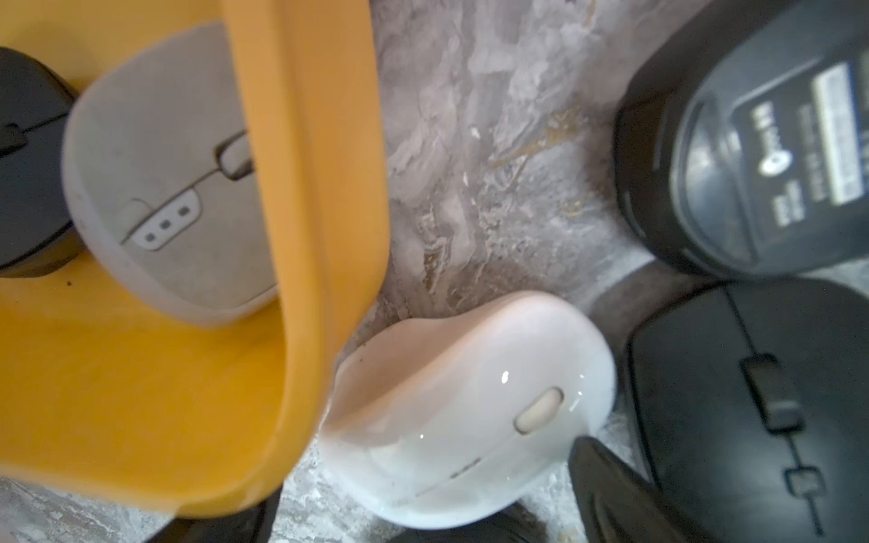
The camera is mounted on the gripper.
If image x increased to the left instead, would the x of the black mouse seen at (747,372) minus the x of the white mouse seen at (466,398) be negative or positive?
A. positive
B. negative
B. negative
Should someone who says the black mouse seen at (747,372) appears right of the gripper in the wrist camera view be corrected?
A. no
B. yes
A. no
